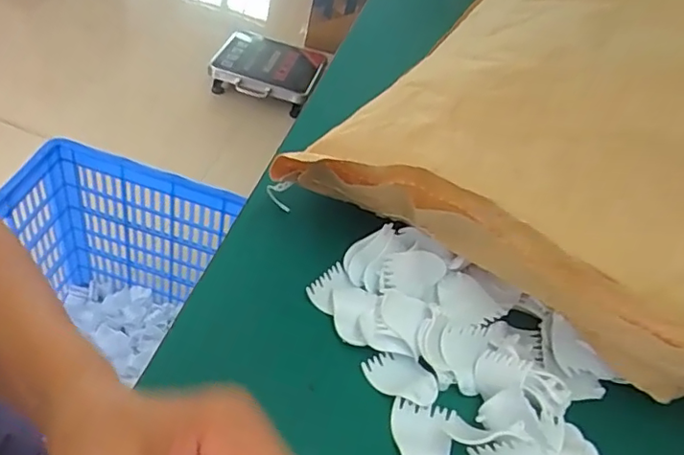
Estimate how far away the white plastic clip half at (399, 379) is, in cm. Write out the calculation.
Opposite edges: (361, 364), (438, 388)
Actual size: about 5.3 cm
Size in the image = sqrt((438 - 361)^2 + (388 - 364)^2) = 81 px
Focal length: about 560 px
Distance = focal length * actual size / size in the image = 560 * 5.3 / 81 = 36.6 cm
